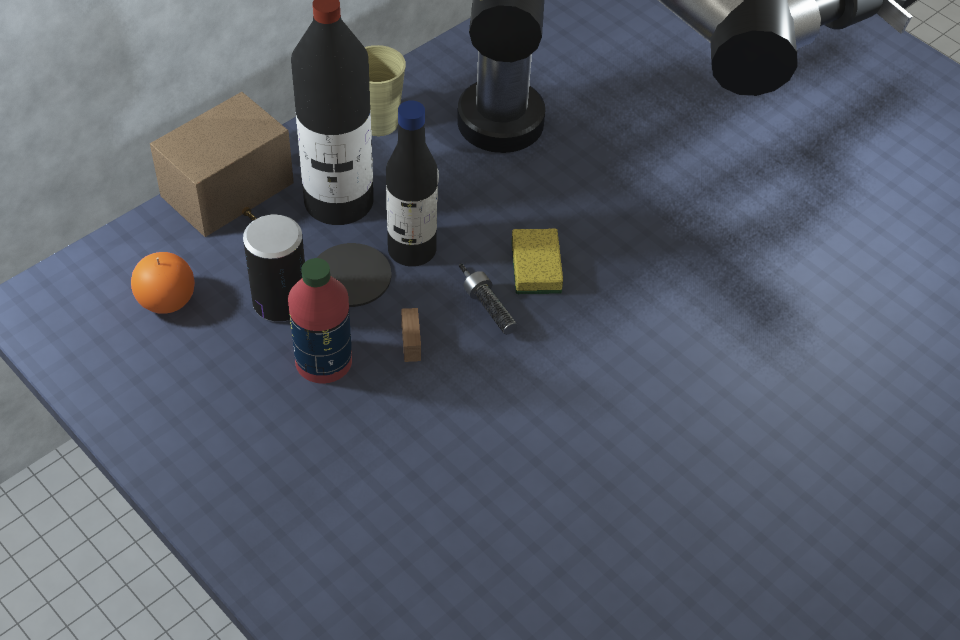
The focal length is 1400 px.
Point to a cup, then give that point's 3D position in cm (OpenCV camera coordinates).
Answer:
[385,87], at (-11.9, -29.4, 177.2)

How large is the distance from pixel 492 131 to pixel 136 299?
50.5cm

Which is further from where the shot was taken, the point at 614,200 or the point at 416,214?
the point at 614,200

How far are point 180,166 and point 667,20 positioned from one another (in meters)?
0.757

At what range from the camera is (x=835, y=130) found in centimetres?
188.7

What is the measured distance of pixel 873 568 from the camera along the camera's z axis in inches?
58.05

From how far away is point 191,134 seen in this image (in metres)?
1.707

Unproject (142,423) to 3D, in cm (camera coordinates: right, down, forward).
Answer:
(-37.4, 11.5, 155.6)

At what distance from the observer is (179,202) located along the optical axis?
5.675ft

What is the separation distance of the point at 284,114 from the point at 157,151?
743mm

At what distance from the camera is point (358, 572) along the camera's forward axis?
1451mm

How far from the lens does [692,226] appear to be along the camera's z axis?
176.9 cm

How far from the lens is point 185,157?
5.520 feet

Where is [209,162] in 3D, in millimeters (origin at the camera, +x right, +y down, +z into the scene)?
(-324, -189, 1679)

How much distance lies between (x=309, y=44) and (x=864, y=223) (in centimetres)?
73.8

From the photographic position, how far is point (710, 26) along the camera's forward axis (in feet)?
4.774

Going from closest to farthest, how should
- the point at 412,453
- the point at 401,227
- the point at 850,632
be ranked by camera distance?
the point at 850,632 < the point at 412,453 < the point at 401,227

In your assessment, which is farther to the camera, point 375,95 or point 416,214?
point 375,95
